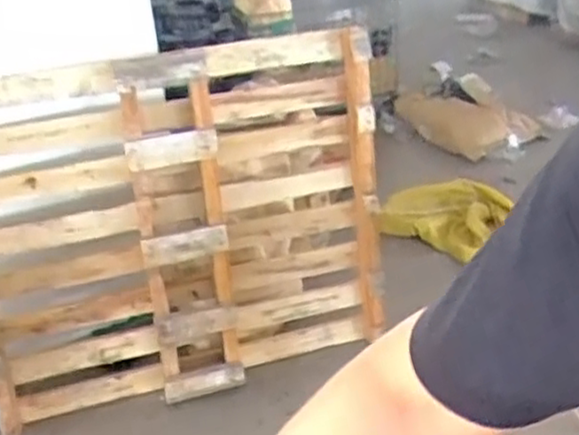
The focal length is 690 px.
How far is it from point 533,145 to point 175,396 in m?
1.74

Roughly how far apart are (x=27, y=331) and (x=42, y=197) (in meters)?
0.34

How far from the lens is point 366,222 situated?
1.80 metres

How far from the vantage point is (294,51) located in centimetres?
167.0

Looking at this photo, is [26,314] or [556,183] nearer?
[556,183]

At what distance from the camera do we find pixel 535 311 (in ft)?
1.06

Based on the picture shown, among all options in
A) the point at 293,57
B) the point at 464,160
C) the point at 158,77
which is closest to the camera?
the point at 158,77

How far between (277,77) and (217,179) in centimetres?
53.2

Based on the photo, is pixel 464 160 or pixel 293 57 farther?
pixel 464 160

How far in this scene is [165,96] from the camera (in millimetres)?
1625

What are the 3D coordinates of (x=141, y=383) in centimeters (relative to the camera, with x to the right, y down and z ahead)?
(-41.0, 45.8, 192.3)

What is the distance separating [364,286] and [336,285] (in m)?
0.15

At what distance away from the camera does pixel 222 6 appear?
8.420ft

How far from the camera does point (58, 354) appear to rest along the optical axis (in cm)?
184.3

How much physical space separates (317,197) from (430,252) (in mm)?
696

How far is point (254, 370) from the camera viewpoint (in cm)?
194.3

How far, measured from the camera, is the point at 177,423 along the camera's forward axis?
5.653 feet

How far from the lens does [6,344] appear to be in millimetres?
1737

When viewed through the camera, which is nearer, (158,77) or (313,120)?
(158,77)

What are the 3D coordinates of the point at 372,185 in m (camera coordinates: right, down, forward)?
(0.210, -0.082, 1.726)

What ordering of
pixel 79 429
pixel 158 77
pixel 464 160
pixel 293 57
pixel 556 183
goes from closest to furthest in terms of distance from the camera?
1. pixel 556 183
2. pixel 158 77
3. pixel 293 57
4. pixel 79 429
5. pixel 464 160

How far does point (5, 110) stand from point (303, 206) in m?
0.77

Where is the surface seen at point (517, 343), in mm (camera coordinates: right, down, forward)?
(111, 61, 332)
